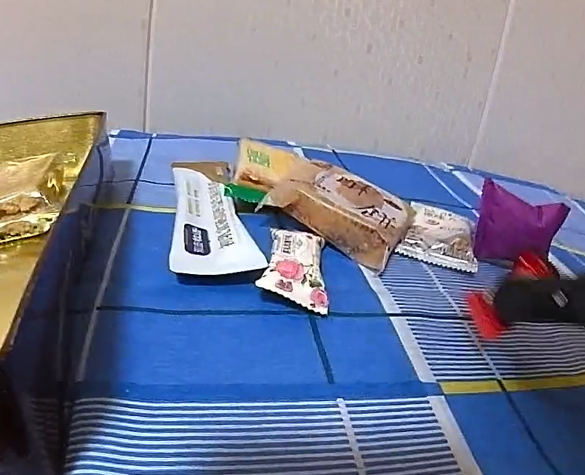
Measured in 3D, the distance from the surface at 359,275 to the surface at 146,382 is 12.7 cm.
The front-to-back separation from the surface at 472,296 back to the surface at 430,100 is 30.1 cm.
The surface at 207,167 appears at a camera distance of 34.5 cm.
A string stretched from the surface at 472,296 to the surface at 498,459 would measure 8.5 cm.
